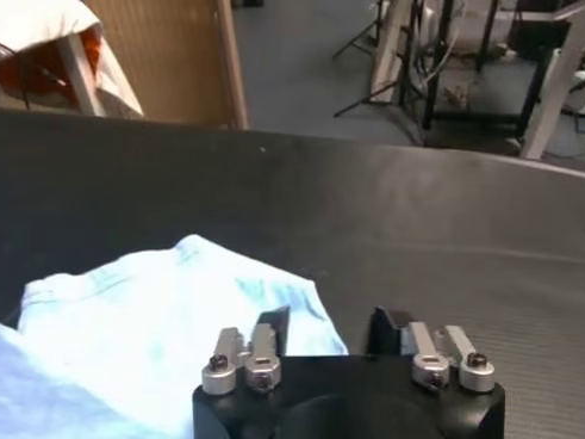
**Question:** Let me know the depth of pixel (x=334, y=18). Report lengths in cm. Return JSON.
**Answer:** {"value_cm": 392.3}

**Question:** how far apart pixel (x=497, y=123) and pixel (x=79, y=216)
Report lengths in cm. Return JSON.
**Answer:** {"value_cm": 230.9}

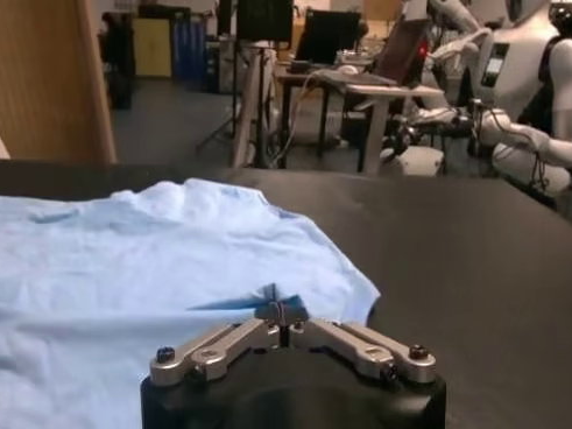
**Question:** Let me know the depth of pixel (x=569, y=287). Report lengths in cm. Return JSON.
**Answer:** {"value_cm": 34.2}

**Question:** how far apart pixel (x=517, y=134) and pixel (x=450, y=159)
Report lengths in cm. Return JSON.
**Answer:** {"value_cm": 203.5}

